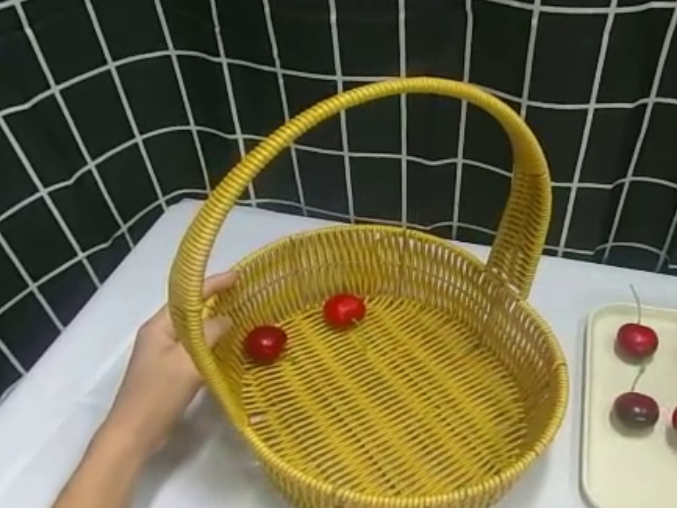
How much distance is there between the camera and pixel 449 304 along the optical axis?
0.606 m

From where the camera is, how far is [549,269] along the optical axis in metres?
0.666

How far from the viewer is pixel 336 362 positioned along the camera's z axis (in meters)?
0.580

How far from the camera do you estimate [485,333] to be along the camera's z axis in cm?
57.8

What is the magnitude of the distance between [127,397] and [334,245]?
0.213 m

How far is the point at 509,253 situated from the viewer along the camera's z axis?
52.3cm

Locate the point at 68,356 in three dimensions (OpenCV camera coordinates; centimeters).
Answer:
(-21.2, 9.0, 60.9)

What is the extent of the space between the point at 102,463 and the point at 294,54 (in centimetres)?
37.9

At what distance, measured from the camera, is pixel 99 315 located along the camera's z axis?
0.640 meters

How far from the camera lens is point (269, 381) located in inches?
22.41

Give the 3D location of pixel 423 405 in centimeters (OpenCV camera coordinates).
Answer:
(6.4, 12.5, 54.5)

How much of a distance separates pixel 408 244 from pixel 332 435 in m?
0.176

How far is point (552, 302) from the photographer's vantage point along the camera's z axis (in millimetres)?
629

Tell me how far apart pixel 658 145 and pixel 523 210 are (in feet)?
0.573

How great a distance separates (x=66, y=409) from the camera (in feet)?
1.874

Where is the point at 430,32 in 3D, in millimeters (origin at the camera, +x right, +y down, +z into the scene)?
(72, -189, 573)
